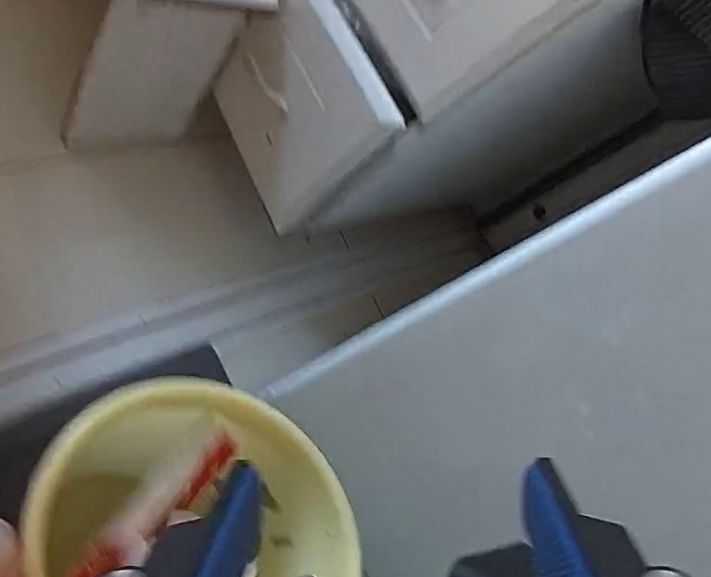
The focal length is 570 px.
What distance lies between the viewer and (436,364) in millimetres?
411

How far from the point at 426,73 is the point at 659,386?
0.364 metres

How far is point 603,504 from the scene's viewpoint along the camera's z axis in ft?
1.142

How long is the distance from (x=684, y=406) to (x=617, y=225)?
0.382 feet

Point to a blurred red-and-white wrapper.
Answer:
(171, 495)

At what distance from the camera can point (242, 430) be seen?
0.375 meters

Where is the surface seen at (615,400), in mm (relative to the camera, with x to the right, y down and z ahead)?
(162, 69, 327)

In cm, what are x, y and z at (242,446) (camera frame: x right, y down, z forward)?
(-8.1, 11.1, 38.9)

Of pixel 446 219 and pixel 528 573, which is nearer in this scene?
pixel 528 573

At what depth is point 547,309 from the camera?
1.126 ft

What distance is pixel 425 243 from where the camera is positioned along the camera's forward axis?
3.278ft

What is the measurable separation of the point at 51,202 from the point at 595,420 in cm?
59.9

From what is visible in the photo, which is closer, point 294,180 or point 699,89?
point 699,89

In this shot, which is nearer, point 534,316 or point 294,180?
point 534,316

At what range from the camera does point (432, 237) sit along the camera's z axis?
1.019 metres

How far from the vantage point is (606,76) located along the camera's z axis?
1.942 ft

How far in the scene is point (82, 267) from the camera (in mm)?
591

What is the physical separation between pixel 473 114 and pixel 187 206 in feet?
1.235
